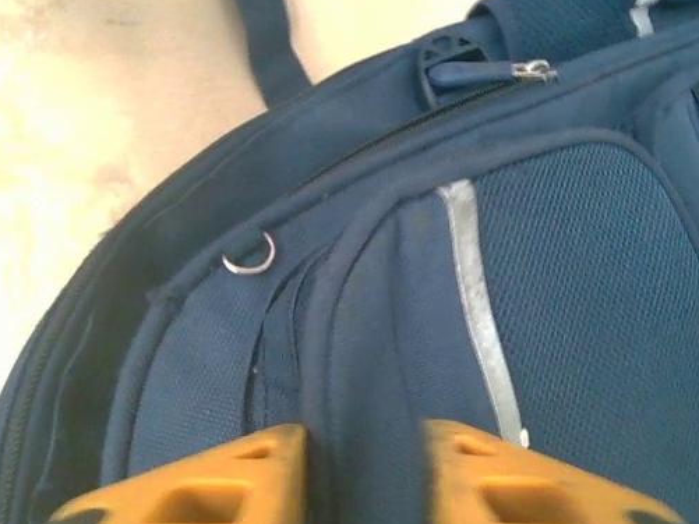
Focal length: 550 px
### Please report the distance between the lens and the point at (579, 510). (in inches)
2.6in

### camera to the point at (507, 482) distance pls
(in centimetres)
7.2cm

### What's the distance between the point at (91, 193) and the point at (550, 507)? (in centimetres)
21.2cm

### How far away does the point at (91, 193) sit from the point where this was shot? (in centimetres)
22.6cm

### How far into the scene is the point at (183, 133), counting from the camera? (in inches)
9.4in

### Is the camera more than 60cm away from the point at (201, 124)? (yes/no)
no

